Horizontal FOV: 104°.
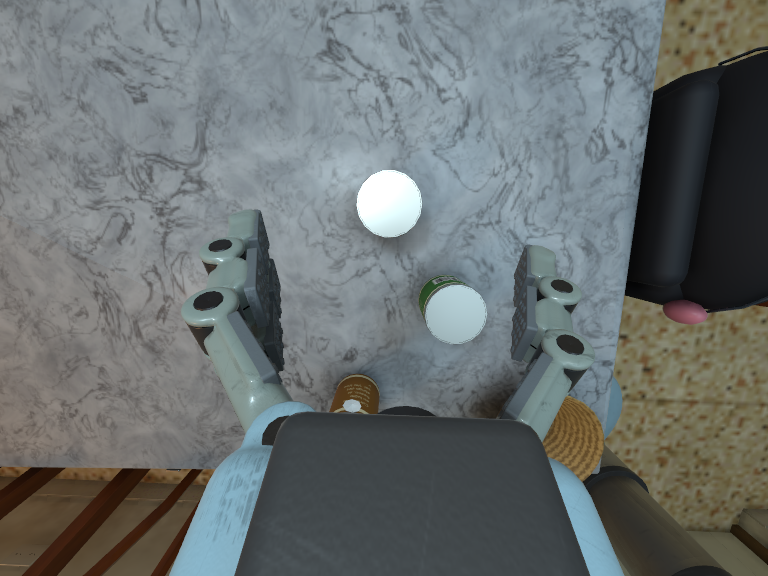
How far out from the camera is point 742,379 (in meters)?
1.240

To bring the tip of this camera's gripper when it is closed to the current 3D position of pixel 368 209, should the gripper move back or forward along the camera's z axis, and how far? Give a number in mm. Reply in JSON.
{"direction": "forward", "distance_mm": 189}

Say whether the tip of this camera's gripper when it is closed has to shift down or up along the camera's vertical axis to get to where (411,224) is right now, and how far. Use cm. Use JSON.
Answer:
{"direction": "up", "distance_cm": 5.6}

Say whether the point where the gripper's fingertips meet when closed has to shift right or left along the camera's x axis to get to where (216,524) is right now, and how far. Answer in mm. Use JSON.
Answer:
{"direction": "left", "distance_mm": 30}

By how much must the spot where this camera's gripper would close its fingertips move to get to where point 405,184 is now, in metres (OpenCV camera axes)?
(0.018, -0.098, 0.183)

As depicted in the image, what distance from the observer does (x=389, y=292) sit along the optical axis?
1.442 feet

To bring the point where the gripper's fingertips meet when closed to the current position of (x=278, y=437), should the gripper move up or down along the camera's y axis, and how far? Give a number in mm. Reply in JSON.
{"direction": "down", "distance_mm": 33}

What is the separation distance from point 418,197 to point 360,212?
0.066 metres

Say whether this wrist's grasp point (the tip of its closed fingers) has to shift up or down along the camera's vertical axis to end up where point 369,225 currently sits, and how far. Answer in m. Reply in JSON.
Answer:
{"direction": "up", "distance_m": 0.055}

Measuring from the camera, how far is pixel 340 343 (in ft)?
1.493

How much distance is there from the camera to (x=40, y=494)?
130.8 centimetres

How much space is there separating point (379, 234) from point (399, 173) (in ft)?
0.227

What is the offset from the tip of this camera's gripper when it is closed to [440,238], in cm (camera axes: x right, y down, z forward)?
(7.5, -5.5, 27.9)

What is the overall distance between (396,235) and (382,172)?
0.228ft

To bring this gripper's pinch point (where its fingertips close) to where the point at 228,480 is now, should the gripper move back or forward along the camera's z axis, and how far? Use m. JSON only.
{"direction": "back", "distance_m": 0.096}

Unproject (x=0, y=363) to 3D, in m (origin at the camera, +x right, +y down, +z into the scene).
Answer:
(-0.606, 0.119, 0.472)

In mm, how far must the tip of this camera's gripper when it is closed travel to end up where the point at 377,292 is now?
296

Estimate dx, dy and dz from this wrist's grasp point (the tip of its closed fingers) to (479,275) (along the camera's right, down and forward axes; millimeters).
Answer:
(133, -2, 288)

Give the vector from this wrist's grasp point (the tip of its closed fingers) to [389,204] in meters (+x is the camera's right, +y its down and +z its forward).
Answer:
(0.001, -0.077, 0.187)

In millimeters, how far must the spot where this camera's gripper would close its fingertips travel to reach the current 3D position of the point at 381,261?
288
